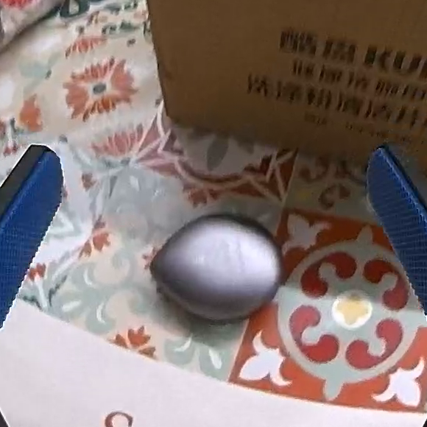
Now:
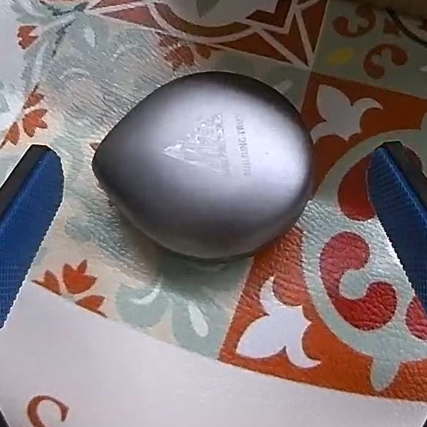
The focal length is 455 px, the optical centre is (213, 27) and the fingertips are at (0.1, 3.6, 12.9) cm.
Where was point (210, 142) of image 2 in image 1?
[219, 250]
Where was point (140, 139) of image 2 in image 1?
[176, 252]
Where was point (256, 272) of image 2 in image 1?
[250, 329]
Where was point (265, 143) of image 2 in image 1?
[253, 252]
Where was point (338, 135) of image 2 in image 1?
[300, 247]
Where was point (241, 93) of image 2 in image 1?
[238, 224]
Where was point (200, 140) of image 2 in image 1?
[213, 249]
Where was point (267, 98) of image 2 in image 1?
[254, 227]
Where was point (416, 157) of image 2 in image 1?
[352, 258]
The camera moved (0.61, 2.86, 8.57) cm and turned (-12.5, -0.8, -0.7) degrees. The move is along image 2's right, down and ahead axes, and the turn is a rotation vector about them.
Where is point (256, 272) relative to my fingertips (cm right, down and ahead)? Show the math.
Match in image 1: (250, 329)
Lens distortion: too large to triangulate
Estimated depth: about 11.4 cm
Right of the camera: about 1.2 cm
Down from the camera: about 6.9 cm
Offset = (right, down, depth) - fingertips = (1.2, 6.9, 11.4) - (0.1, 3.6, 12.9) = (1.1, 3.3, -1.5) cm
Is that point where the fingertips would close? no
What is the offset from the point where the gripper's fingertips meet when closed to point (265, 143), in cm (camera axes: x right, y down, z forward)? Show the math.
Match in image 1: (253, 252)
Lens distortion: too large to triangulate
Estimated depth: about 11.2 cm
Right of the camera = (x - centre x) * depth / focal length = (265 - 213) * 11.2 / 455 = 1.3 cm
Down from the camera = (y - centre y) * depth / focal length = (143 - 27) * 11.2 / 455 = 2.9 cm
Offset = (right, down, depth) - fingertips = (1.3, 2.9, 11.2) - (0.1, 3.6, 12.9) = (1.2, -0.7, -1.7) cm
Is that point where the fingertips would close? maybe
